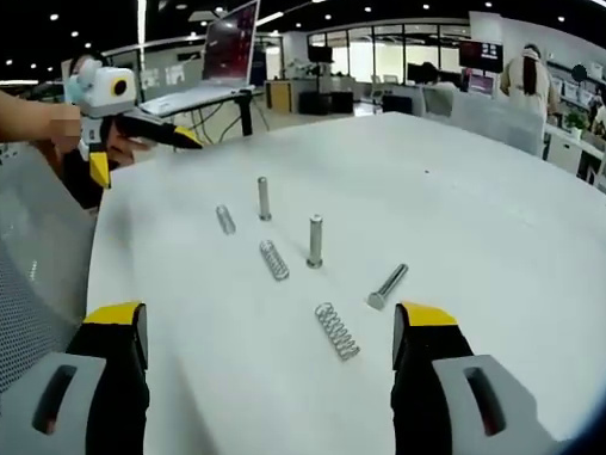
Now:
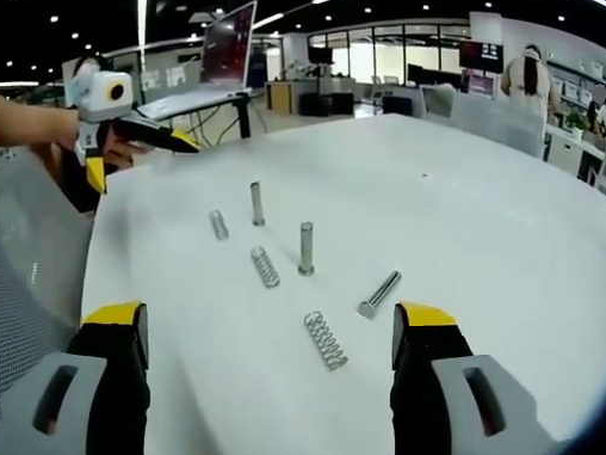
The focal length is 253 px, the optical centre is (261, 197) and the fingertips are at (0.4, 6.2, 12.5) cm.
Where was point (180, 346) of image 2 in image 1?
[180, 344]
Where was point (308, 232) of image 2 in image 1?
[317, 224]
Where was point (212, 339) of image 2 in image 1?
[221, 333]
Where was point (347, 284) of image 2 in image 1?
[355, 277]
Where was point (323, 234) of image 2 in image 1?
[331, 228]
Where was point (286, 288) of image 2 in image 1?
[295, 280]
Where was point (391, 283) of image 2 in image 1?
[399, 275]
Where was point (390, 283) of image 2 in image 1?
[397, 274]
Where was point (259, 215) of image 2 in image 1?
[266, 210]
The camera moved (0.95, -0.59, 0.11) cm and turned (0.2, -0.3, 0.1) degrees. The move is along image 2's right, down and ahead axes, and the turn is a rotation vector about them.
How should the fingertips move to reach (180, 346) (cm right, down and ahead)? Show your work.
Same point in image 1: (180, 344)
Lens distortion: too large to triangulate
Estimated depth ~ 17.6 cm
Right of the camera ~ -6.7 cm
Down from the camera ~ 12.4 cm
Offset = (right, down, depth) - fingertips = (-6.7, 12.4, 17.6) - (0.4, 6.2, 12.5) = (-7.1, 6.2, 5.1) cm
Is that point where the fingertips would close? no
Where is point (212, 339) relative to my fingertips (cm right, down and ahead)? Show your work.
Same point in image 1: (221, 333)
Lens distortion: too large to triangulate
Estimated depth ~ 18.3 cm
Right of the camera ~ -4.1 cm
Down from the camera ~ 11.8 cm
Offset = (right, down, depth) - fingertips = (-4.1, 11.8, 18.3) - (0.4, 6.2, 12.5) = (-4.5, 5.6, 5.8) cm
Is that point where the fingertips would close? no
